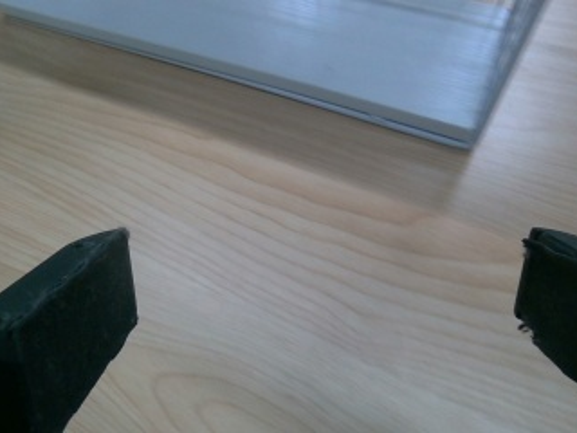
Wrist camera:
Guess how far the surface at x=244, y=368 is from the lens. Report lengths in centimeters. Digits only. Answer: 16.1
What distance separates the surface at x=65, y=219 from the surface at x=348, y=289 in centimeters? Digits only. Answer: 15.4
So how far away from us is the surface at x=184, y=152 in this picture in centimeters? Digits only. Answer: 23.8
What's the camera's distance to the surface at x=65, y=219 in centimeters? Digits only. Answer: 21.1
